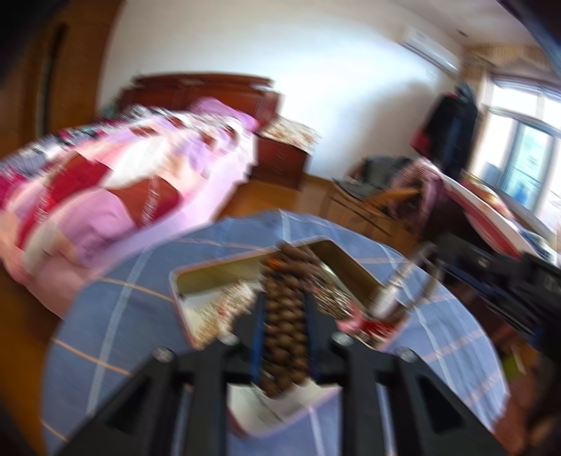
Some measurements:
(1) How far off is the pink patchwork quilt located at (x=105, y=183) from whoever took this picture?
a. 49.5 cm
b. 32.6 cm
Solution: a
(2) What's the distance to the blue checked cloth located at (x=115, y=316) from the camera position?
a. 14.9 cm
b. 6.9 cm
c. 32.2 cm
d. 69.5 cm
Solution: a
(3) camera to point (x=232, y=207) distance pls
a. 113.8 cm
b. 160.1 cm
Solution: b
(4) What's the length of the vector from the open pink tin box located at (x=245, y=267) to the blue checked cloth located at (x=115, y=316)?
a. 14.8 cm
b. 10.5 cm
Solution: a
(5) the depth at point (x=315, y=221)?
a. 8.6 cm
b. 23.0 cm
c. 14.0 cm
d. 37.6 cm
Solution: d
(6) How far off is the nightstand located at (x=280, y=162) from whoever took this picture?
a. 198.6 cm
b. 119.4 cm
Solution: a
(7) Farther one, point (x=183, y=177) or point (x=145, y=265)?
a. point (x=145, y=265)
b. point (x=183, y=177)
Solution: b
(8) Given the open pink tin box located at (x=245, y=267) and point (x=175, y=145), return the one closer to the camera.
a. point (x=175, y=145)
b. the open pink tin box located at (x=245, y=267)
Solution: b
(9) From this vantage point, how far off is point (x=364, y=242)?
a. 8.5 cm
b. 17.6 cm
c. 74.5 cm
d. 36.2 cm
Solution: d
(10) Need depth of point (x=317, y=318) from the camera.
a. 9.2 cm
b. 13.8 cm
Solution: a
